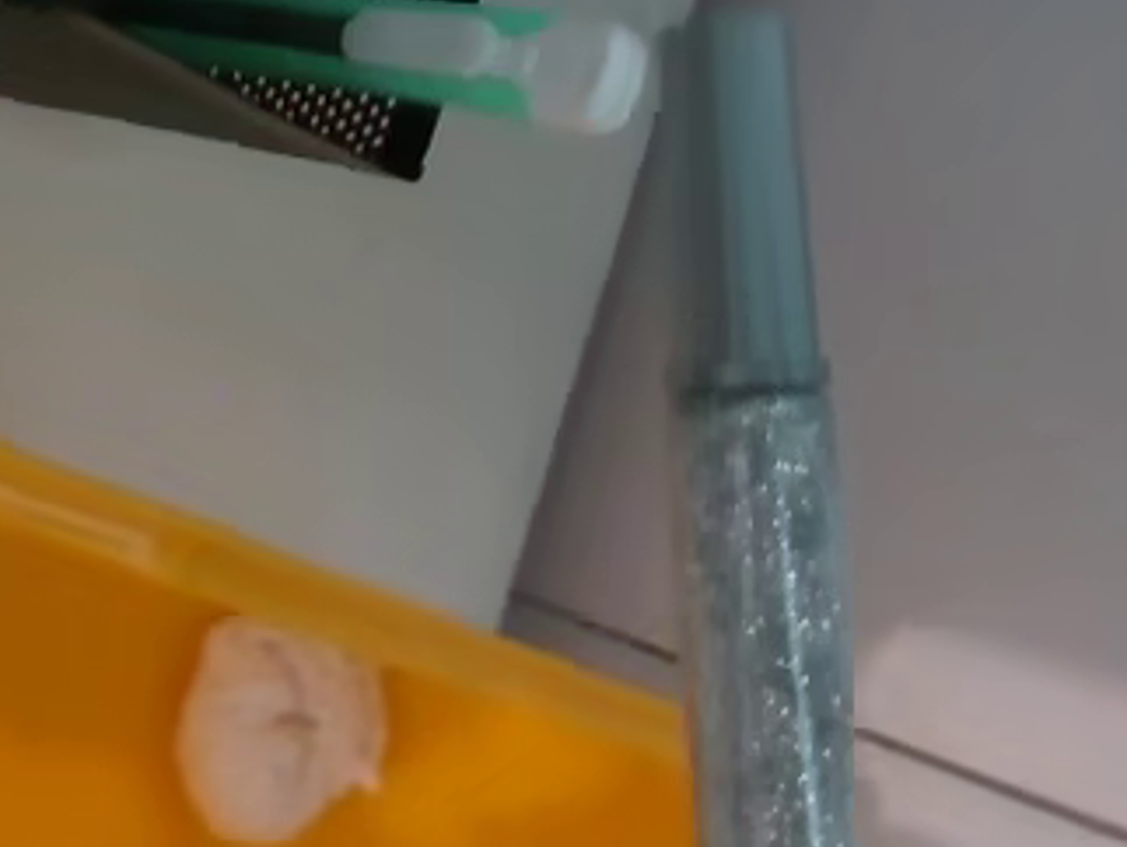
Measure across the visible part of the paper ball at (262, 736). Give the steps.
True size ≈ 4.3 cm
Edge pixels: (179, 711), (383, 772)
Size in the image = √((383 − 179)² + (772 − 711)²) = 213 px
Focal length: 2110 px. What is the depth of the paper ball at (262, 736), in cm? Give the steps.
Distance = focal length × true size / size in the image = 2110 × 4.3 / 213 = 42.6 cm
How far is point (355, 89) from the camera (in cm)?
32.0
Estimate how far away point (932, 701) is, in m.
0.469
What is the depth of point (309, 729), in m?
0.428
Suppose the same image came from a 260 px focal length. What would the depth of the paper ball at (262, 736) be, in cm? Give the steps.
Distance = focal length × true size / size in the image = 260 × 4.3 / 213 = 5.2 cm
